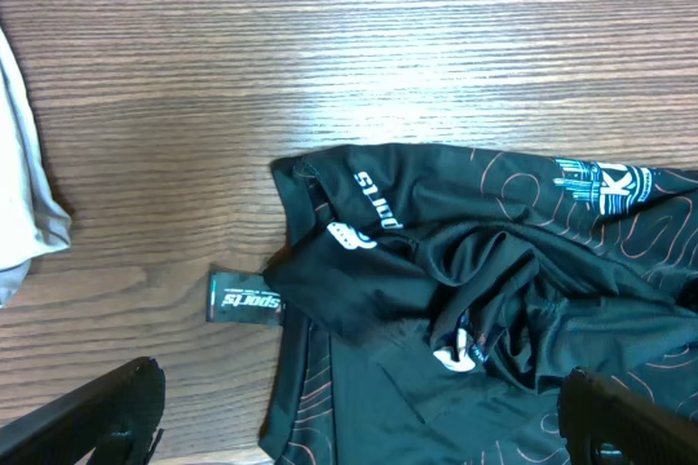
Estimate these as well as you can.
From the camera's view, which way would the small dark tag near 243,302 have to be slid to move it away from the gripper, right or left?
left
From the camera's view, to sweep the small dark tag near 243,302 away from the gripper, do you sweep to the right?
no
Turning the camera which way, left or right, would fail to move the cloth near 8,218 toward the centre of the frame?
right
